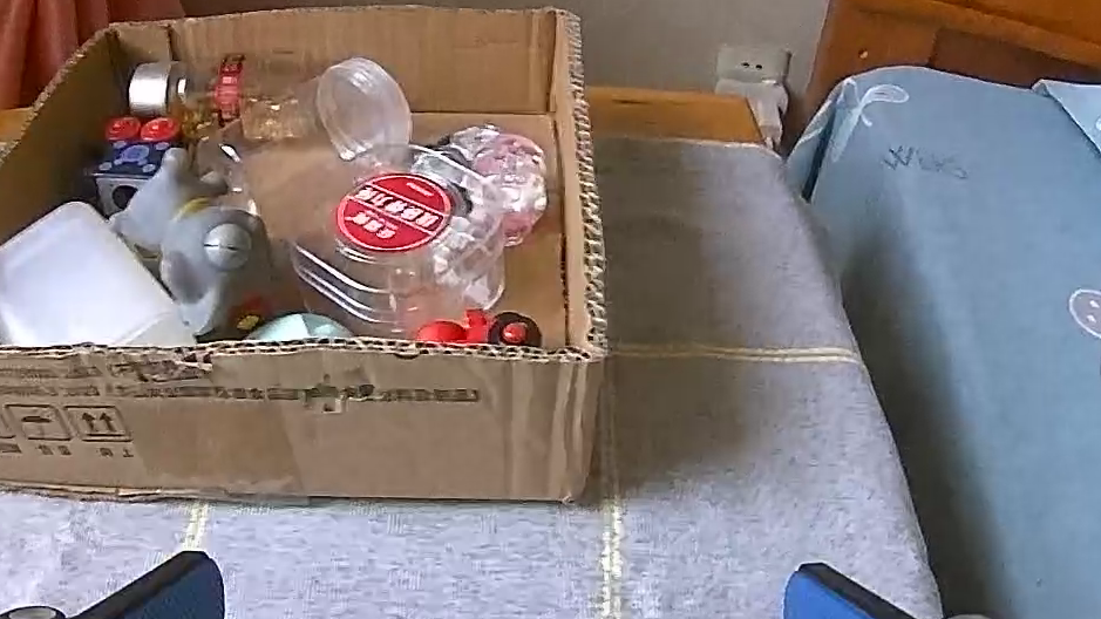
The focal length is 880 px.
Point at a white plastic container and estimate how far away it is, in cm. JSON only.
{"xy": [68, 280], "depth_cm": 29.6}
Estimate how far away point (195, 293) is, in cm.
29.3
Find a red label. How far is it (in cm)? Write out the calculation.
Location: (396, 228)
Endpoints: (334, 212), (455, 212)
Span in pixels = 455 - 334 = 121 px
Real span: about 4.6 cm
Depth = focal length * real span / span in pixels = 880 * 4.6 / 121 = 33.5 cm
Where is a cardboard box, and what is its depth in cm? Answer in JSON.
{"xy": [256, 415], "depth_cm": 26.3}
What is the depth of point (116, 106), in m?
0.426
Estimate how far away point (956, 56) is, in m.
0.729
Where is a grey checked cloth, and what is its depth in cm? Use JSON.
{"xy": [712, 403], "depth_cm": 34.0}
